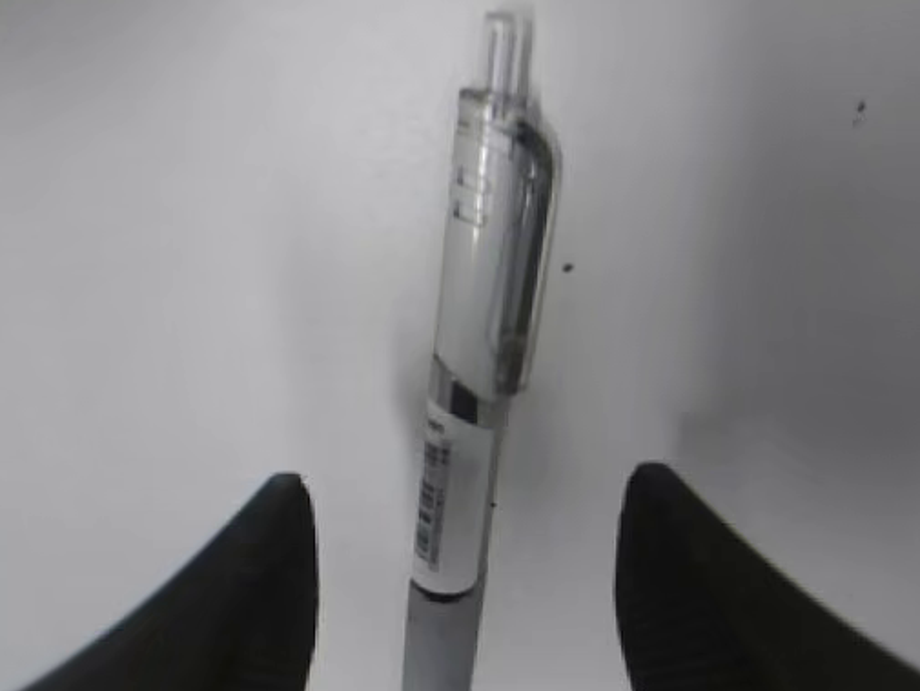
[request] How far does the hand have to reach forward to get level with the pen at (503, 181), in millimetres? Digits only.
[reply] 34
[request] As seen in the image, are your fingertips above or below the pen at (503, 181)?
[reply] below
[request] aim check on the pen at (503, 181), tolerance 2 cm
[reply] no
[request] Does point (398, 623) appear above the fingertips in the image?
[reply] no
